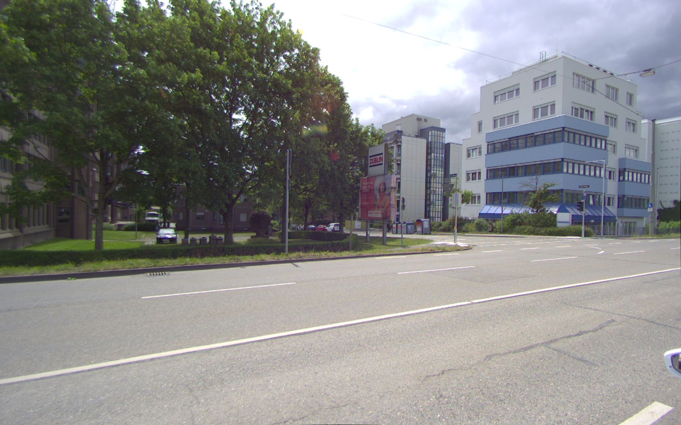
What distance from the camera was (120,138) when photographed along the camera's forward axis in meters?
12.7

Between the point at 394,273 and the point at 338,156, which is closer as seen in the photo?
the point at 394,273

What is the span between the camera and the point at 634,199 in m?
52.8

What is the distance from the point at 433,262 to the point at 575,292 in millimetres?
4780

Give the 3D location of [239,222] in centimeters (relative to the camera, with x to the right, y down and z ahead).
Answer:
(-1532, 112, 5188)

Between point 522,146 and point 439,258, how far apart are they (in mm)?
41929

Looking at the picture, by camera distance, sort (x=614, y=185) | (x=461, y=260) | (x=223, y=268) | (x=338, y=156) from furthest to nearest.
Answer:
(x=614, y=185) → (x=338, y=156) → (x=461, y=260) → (x=223, y=268)

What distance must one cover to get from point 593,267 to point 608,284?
3076 millimetres

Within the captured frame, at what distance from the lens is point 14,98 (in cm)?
1305

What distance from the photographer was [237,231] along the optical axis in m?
46.6

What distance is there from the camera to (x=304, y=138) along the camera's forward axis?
21.9m

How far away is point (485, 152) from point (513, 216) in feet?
56.2

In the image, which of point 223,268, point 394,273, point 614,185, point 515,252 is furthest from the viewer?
point 614,185

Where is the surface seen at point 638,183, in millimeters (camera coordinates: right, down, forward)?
(44593, -4523, 52624)

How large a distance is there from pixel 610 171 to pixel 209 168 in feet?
184

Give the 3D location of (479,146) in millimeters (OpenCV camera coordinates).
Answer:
(21136, -10288, 54387)

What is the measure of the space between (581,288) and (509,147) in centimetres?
4691

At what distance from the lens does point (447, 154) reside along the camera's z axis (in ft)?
248

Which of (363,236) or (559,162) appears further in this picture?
(559,162)

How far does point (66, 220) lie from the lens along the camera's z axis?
32.9 meters

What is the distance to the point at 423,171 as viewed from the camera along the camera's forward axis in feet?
237

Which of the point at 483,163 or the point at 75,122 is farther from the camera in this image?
the point at 483,163

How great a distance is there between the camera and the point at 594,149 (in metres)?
46.3
